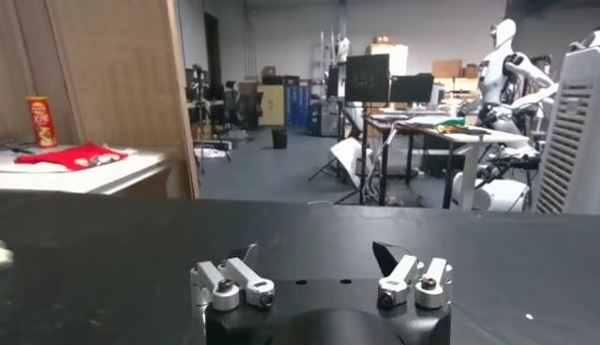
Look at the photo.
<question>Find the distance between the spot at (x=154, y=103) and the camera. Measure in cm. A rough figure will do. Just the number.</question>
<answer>147</answer>
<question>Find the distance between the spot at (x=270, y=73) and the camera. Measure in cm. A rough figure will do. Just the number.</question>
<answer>752</answer>
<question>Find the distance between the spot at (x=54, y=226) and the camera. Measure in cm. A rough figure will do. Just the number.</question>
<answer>55</answer>
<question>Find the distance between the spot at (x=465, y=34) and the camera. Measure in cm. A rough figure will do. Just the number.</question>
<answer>671</answer>
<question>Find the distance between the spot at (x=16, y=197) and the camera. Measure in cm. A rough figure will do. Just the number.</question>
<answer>70</answer>
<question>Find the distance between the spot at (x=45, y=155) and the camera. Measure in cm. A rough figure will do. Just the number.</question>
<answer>100</answer>
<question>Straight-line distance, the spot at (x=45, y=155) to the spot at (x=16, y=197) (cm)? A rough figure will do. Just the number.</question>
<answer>37</answer>
